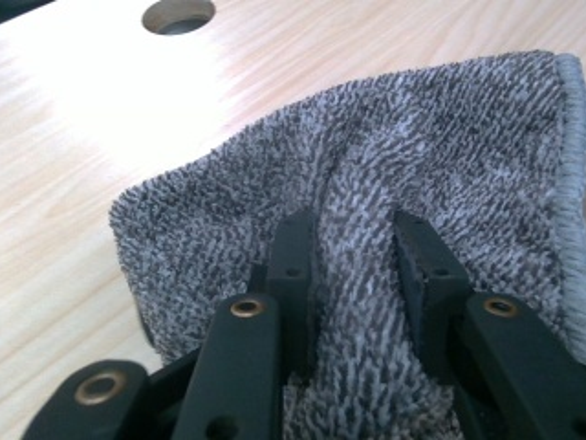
Taking depth into account, pixel (418, 345) and pixel (528, 151) are 5.9 centimeters apart.
Of pixel (418, 345) and pixel (277, 30), the one sitting further away is pixel (277, 30).
In camera coordinates, pixel (158, 308) has a depth of 11.4 centimeters.
Between pixel (528, 151) and pixel (229, 235), the lens is nearest to pixel (528, 151).
Measured from the camera, pixel (570, 263) is 8.5 centimeters away.
